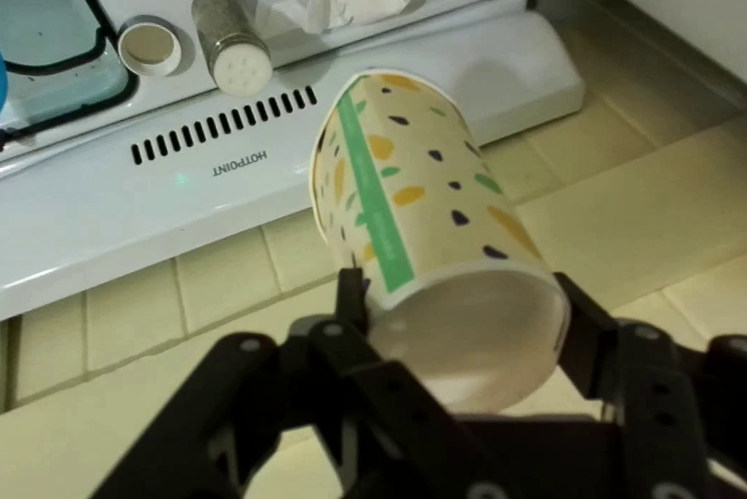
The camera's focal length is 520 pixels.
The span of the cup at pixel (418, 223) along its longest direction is 12.9 cm.
